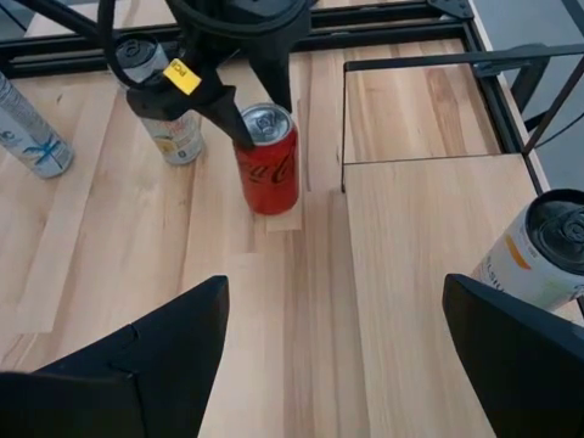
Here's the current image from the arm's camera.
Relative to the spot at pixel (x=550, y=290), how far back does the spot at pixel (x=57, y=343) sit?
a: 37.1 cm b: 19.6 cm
b: 19.6 cm

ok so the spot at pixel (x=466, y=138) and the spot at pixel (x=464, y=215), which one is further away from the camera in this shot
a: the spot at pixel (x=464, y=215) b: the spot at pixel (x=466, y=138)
b: the spot at pixel (x=466, y=138)

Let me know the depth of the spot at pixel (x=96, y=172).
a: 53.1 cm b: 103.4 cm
a: 53.1 cm

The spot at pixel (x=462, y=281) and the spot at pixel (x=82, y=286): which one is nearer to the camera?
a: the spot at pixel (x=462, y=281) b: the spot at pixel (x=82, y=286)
a: the spot at pixel (x=462, y=281)

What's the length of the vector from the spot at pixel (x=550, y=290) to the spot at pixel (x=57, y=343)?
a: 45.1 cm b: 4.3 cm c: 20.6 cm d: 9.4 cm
a: 45.1 cm

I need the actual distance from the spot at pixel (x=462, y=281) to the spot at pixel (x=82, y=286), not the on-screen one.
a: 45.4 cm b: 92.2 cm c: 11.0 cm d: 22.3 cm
a: 45.4 cm

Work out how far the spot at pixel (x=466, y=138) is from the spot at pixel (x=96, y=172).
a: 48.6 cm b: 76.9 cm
a: 48.6 cm

